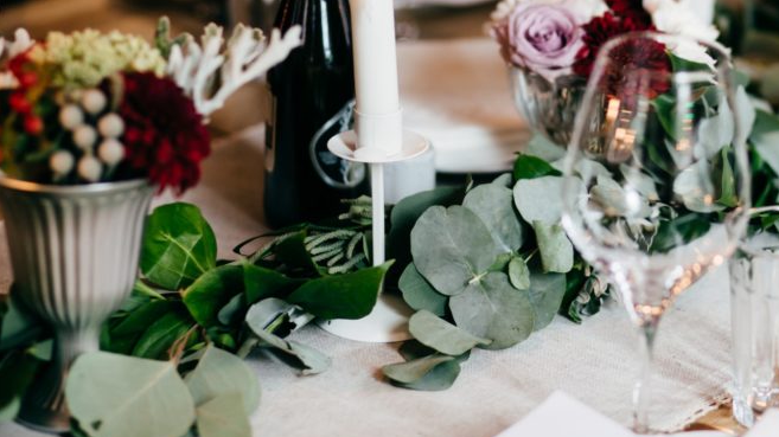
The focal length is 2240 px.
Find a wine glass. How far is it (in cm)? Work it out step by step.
Location: (658, 174)
Opposite edges: (636, 429), (669, 37)
Size in the image = √((669 − 636)² + (429 − 37)²) = 393 px
Physical size ≈ 21.3 cm
Depth = focal length × physical size / size in the image = 2240 × 21.3 / 393 = 121.4 cm
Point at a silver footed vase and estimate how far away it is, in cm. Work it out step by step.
Location: (69, 270)
Opposite edges: (46, 430), (81, 185)
Size in the image = √((81 − 46)² + (430 − 185)²) = 247 px
Physical size ≈ 13.3 cm
Depth = focal length × physical size / size in the image = 2240 × 13.3 / 247 = 120.6 cm
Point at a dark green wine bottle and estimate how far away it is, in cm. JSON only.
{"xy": [312, 72], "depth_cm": 142.9}
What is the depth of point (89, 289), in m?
1.210
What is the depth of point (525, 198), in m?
1.362
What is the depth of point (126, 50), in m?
1.208
